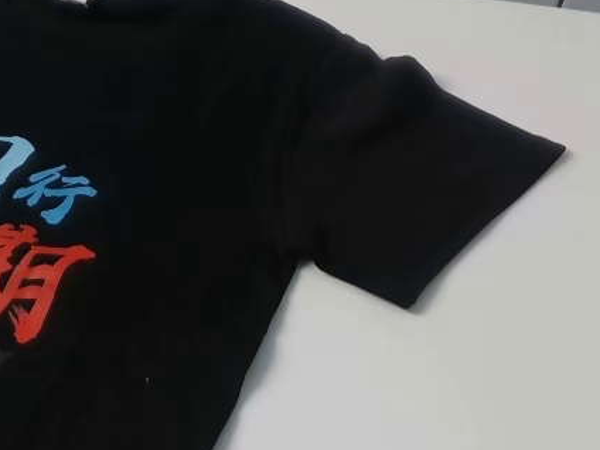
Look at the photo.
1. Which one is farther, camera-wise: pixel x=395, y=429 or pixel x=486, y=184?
Pixel x=486, y=184.
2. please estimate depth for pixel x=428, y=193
51.6 cm.
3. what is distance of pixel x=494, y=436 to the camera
41.4 cm.
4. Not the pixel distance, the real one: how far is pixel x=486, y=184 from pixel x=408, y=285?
9.8 cm.
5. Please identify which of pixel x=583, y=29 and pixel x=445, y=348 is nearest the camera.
Pixel x=445, y=348.
